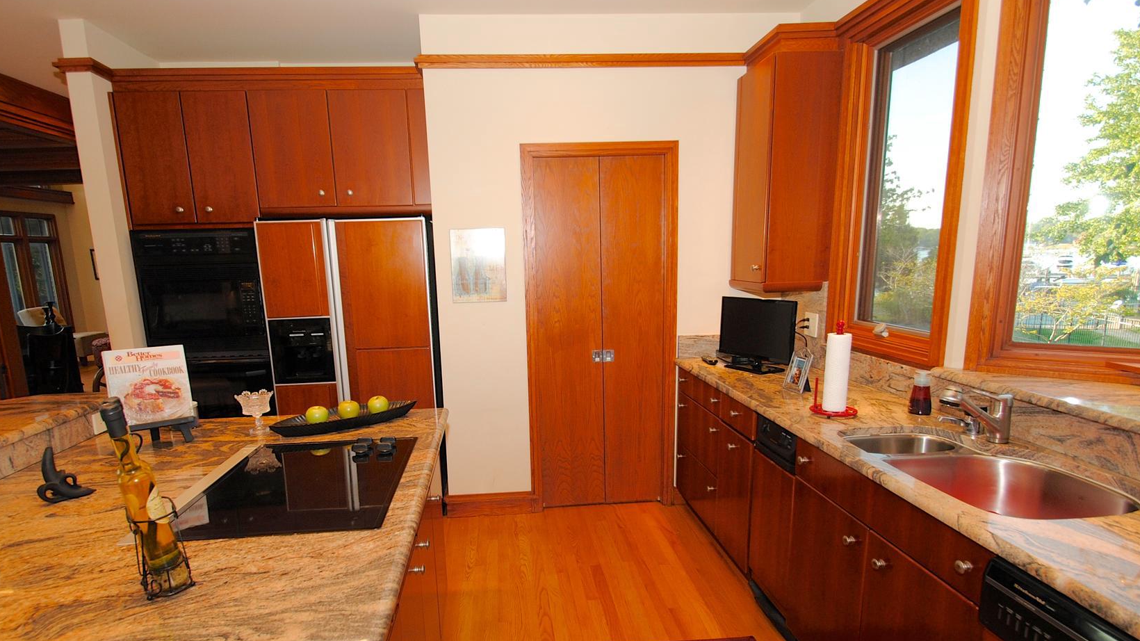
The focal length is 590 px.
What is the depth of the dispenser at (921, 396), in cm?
212.4
